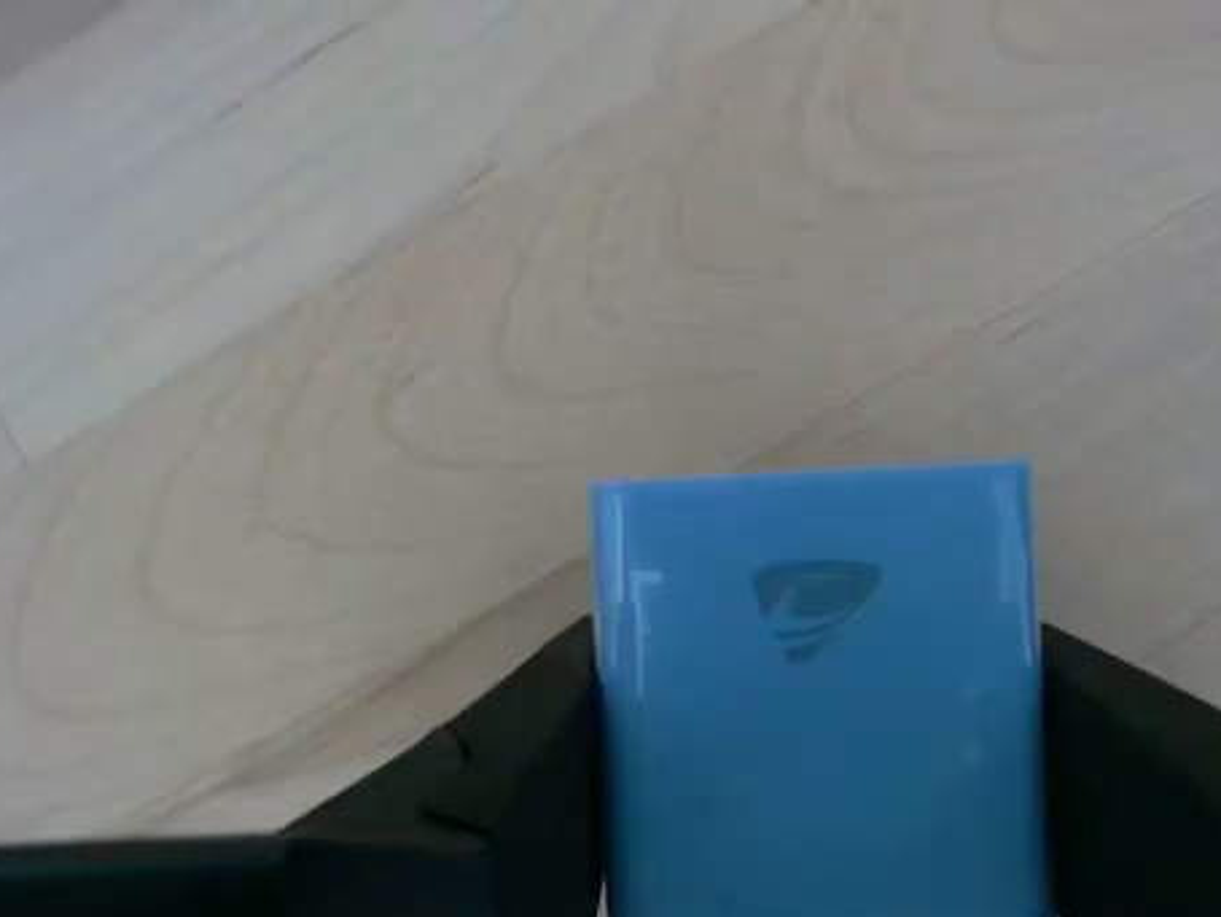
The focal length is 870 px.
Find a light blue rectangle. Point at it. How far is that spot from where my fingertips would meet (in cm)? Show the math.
Where the fingertips would meet: pixel (803, 645), depth ≈ 11.0 cm
Light blue rectangle: pixel (818, 622), depth ≈ 8.1 cm
Ahead = object depth - fingertip depth = 8.1 - 11.0 = -2.9 cm
Right of the fingertips ≈ -0.1 cm
Down from the fingertips ≈ -0.7 cm
Distance = sqrt(ahead^2 + right^2 + down^2) = sqrt((-2.9)^2 + (-0.1)^2 + (-0.7)^2) = 3.0 cm
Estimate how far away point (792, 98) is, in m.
0.105
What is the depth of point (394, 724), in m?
0.110
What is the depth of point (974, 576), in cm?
8.1
